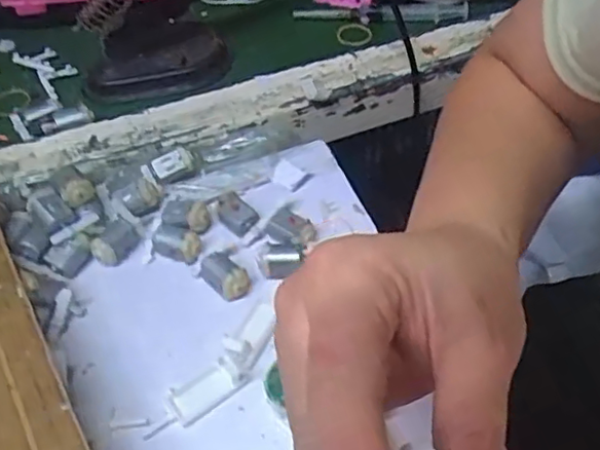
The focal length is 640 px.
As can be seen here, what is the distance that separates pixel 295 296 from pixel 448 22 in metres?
0.44

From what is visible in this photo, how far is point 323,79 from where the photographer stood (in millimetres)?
491

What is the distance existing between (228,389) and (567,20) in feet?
0.81

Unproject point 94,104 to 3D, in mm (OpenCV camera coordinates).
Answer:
(-158, -93, 500)

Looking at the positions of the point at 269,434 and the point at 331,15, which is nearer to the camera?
the point at 269,434

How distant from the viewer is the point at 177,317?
381mm

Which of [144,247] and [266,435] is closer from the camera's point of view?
[266,435]

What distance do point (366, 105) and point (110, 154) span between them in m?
0.20

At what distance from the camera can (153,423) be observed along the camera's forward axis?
1.102 ft

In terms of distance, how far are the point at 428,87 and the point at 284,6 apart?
0.518 feet

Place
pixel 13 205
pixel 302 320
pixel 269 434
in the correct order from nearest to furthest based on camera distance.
1. pixel 302 320
2. pixel 269 434
3. pixel 13 205

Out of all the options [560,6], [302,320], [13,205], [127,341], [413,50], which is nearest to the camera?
[302,320]

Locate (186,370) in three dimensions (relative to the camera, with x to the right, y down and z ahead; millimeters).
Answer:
(-62, 80, 355)

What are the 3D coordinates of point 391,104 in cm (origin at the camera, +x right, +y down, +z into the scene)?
(7.4, -9.7, 51.2)

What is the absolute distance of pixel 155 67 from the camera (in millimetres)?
510

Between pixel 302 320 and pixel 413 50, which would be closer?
pixel 302 320

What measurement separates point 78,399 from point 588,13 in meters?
0.31

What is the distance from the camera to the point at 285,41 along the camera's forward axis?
552 millimetres

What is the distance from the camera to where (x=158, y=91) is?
1.657ft

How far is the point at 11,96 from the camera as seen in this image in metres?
0.52

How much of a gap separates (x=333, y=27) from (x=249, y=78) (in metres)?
0.11

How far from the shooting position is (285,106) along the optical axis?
47.7 cm

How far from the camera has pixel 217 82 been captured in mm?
510
